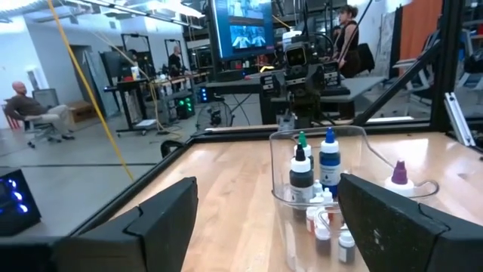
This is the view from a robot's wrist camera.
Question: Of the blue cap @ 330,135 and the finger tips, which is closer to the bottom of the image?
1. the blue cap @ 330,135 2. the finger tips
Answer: 2.

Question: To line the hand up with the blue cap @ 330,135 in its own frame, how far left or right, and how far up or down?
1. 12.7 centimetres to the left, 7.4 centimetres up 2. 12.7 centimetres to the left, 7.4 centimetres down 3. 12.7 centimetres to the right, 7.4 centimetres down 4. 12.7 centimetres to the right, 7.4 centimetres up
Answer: 3.

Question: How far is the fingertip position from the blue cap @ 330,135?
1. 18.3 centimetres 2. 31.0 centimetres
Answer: 2.

